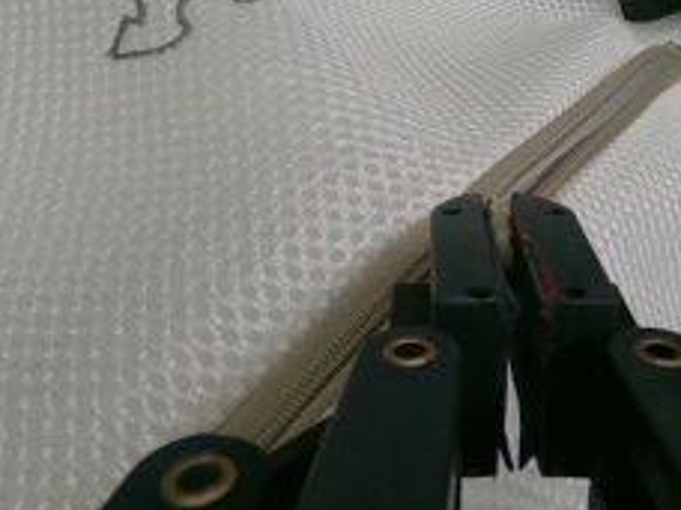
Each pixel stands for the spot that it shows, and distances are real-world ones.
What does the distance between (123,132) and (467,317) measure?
132mm

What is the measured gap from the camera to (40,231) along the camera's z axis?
6.64 inches

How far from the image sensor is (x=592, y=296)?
3.03 inches

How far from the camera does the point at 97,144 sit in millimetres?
181

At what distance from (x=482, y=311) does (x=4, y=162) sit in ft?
0.489

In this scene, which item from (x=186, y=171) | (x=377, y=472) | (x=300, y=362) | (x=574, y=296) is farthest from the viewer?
(x=186, y=171)

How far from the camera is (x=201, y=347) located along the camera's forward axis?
0.133 metres

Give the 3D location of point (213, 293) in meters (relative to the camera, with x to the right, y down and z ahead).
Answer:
(-0.026, 0.008, 0.143)

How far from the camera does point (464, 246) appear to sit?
0.305 feet

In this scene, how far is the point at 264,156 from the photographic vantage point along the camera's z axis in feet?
0.559

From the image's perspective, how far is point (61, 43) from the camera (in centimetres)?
19.8

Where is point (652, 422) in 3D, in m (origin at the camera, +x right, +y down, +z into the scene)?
(0.030, 0.016, 0.060)

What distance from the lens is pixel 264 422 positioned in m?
0.118

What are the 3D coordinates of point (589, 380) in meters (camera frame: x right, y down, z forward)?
(0.030, 0.015, 0.077)

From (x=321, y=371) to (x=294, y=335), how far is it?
0.011m

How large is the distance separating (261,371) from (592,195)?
4.12 inches

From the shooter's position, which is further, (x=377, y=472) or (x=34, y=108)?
(x=34, y=108)

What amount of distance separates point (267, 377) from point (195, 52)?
112mm

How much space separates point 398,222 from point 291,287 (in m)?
0.031

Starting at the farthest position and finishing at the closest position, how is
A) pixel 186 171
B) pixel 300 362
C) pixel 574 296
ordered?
1. pixel 186 171
2. pixel 300 362
3. pixel 574 296

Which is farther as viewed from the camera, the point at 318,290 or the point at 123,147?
the point at 123,147

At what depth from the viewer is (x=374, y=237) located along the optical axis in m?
0.150

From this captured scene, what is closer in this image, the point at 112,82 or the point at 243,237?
the point at 243,237
